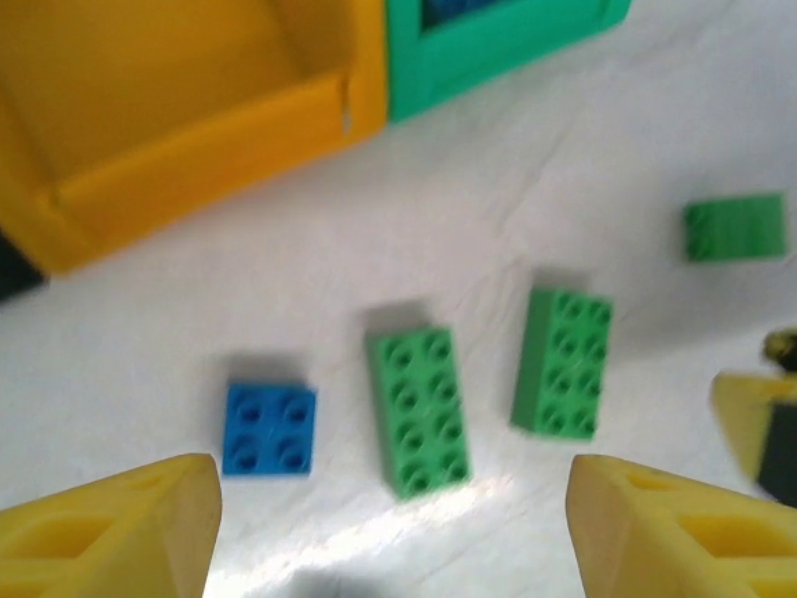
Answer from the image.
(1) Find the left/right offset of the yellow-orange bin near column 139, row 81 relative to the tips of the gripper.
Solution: left 0.091 meters
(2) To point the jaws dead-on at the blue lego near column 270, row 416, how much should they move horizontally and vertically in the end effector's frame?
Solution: left 0.043 meters, down 0.056 meters
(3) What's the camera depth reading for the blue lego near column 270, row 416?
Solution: 0.193 meters
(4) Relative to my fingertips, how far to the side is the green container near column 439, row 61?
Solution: right 0.017 meters
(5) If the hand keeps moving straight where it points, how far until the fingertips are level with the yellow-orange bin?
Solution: 0.138 meters
